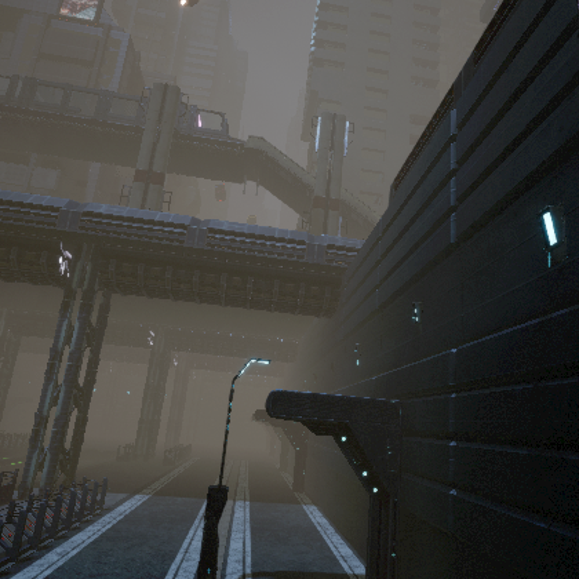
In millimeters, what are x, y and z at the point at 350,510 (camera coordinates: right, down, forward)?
(2357, 8429, 16187)

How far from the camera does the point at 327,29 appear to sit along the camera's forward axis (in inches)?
2391

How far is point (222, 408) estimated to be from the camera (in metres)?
77.1

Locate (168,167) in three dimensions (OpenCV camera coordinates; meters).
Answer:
(-11.00, -11.15, 42.23)

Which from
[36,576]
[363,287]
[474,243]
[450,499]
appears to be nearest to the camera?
[450,499]

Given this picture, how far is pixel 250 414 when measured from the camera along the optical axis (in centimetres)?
7720

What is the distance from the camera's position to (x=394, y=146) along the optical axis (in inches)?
2202

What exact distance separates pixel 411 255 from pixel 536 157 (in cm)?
563

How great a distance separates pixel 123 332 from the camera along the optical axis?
135 ft

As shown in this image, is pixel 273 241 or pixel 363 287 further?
pixel 273 241

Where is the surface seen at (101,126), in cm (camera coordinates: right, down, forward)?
(-1557, -1352, 3872)

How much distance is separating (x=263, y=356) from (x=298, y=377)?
4.67 meters

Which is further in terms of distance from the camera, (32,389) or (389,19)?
(32,389)

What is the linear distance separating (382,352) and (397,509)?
5.35 m

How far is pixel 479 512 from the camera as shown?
7.13 meters

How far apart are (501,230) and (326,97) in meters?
54.0

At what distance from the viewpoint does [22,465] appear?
126ft

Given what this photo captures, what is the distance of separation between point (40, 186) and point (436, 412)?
156ft

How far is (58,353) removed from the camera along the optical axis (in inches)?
831

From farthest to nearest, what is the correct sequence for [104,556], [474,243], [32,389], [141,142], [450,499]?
[32,389] > [141,142] > [104,556] > [474,243] > [450,499]

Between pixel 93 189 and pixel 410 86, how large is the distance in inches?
1630

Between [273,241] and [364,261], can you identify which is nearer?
[364,261]

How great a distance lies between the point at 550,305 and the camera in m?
6.39
